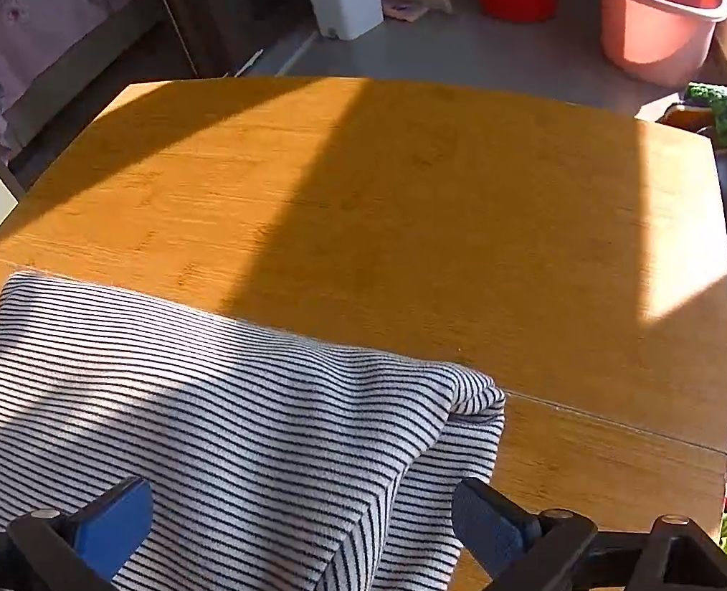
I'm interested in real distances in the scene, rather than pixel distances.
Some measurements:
distance the spot at pixel [607, 259] and the spot at pixel [3, 257]
Answer: About 469 mm.
Camera-to-spot at pixel [3, 257] range?
Answer: About 393 mm.
How much deeper does the spot at pixel [531, 204] sit in the image than the spot at pixel [297, 473]?
Answer: About 131 mm.
Does the spot at pixel [274, 313] or the spot at pixel [27, 35] sit farther from the camera?
Answer: The spot at pixel [27, 35].
Let me check the distance from the spot at pixel [531, 204] to the spot at pixel [297, 473].
Answer: About 228 mm.
In terms of depth, which comes first from the camera: the spot at pixel [607, 259] or the spot at pixel [386, 476]?
Answer: The spot at pixel [386, 476].
